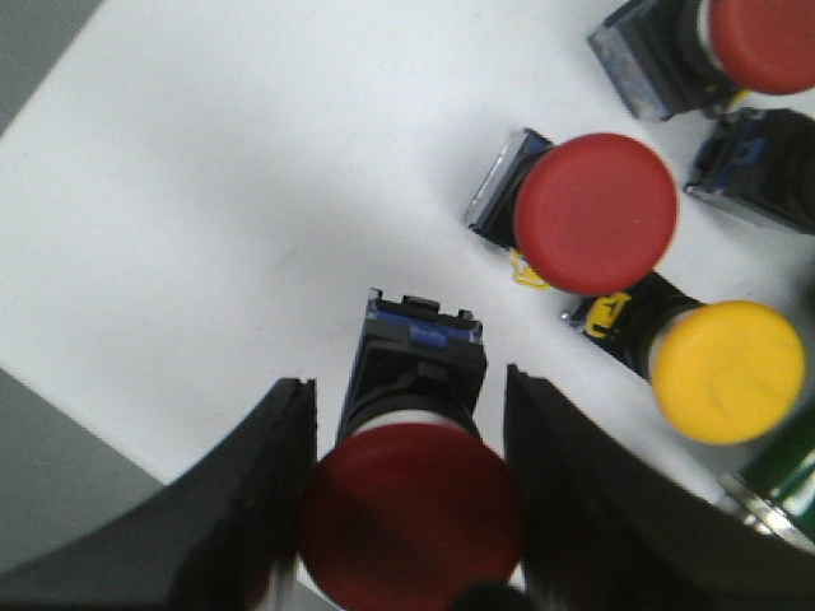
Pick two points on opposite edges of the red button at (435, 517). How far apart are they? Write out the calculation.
Actual span ~ 3.7 cm
Opposite edges: (301, 517), (521, 517)
Span in the image = 521 - 301 = 220 px
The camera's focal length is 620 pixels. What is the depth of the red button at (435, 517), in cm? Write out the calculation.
Distance from the camera = focal length * actual span / span in the image = 620 * 3.7 / 220 = 10.4 cm
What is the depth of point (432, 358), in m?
0.137
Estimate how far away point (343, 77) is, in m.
0.208
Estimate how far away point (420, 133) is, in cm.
21.3
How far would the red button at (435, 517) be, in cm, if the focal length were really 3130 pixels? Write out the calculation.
Distance from the camera = focal length * actual span / span in the image = 3130 * 3.7 / 220 = 52.6 cm
